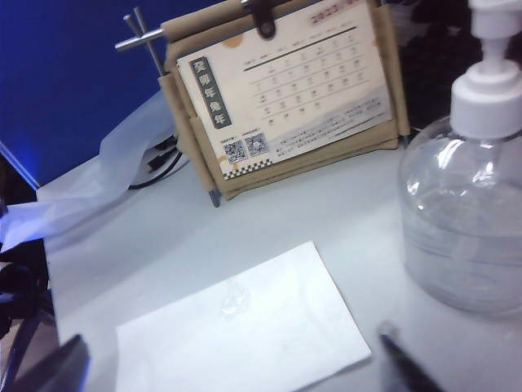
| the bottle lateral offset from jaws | right 0.099 m |
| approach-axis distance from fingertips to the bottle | 0.096 m |
